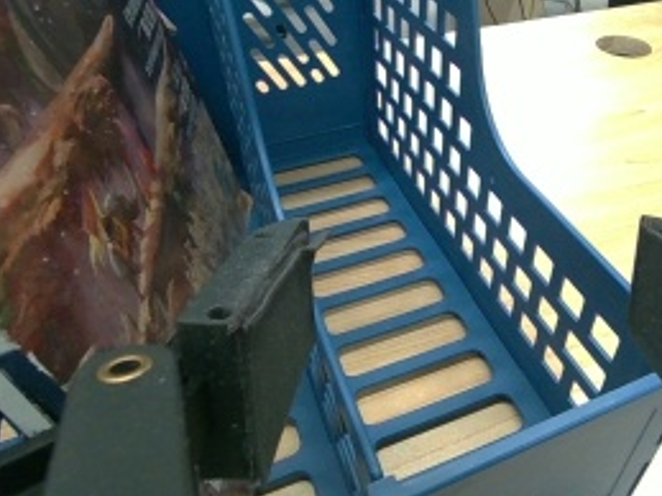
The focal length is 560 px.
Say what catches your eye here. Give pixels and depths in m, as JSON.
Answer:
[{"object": "blue file rack", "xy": [474, 251], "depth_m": 0.238}]

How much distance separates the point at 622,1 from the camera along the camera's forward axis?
4.439ft

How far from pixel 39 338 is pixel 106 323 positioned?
0.020 meters

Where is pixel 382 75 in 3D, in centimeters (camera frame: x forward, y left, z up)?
(30.6, -2.9, 9.7)

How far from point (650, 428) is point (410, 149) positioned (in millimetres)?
189

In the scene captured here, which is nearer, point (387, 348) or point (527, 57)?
point (387, 348)

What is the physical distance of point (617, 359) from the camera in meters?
0.156

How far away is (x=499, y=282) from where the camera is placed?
223 millimetres

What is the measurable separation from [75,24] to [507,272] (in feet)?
0.554

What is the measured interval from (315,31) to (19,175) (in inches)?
8.38

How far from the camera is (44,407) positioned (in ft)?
0.356

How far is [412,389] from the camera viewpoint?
0.743 feet

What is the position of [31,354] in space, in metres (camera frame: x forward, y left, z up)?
(0.113, 0.055, -0.019)

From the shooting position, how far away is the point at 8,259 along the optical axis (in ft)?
0.374

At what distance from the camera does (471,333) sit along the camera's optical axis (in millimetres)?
240

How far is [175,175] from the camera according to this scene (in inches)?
8.66

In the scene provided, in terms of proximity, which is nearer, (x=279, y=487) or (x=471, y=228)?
(x=279, y=487)
